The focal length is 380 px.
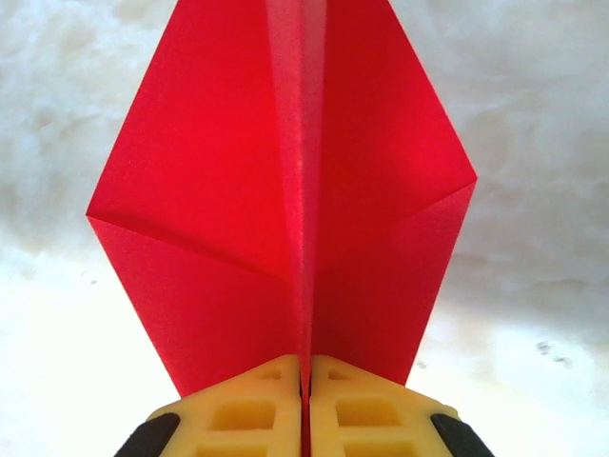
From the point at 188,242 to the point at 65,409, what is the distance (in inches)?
7.82

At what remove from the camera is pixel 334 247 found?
89 millimetres

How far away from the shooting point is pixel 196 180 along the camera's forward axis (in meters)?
0.093

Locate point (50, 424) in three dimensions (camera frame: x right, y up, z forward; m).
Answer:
(-0.152, -0.115, 0.222)

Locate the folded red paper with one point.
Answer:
[284, 190]

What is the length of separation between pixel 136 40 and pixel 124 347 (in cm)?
17.6

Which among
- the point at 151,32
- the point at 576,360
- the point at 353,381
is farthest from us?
the point at 151,32

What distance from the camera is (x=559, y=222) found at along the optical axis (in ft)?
0.487

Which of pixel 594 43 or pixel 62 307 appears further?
pixel 62 307

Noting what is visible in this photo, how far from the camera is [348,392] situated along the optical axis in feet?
0.231

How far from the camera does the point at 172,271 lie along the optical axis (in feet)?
0.309

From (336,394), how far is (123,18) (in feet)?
0.801

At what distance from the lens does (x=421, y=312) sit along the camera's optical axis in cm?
10.5

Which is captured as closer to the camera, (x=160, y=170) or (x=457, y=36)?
(x=160, y=170)

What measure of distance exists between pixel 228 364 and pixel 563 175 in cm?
14.6

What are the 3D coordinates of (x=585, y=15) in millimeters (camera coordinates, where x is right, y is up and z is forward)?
(113, 87, 149)

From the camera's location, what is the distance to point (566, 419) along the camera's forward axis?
0.145 metres

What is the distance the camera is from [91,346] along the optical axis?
8.47 inches
